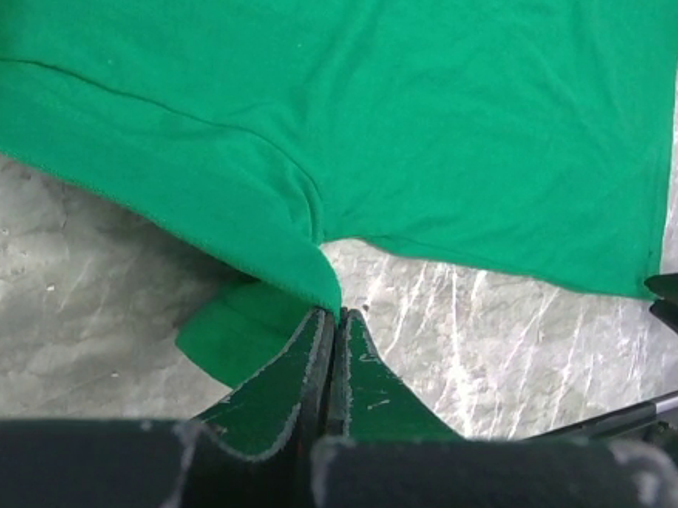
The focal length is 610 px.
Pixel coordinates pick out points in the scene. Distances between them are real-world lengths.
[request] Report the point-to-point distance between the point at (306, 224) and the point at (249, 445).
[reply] Approx. 226 millimetres
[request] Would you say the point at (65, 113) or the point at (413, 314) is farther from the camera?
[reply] The point at (413, 314)
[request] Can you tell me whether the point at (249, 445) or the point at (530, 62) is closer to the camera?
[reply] The point at (249, 445)
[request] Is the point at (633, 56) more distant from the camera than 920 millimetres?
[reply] Nope
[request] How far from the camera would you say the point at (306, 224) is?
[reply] Approx. 292 millimetres
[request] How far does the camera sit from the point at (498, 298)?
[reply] Approx. 400 millimetres
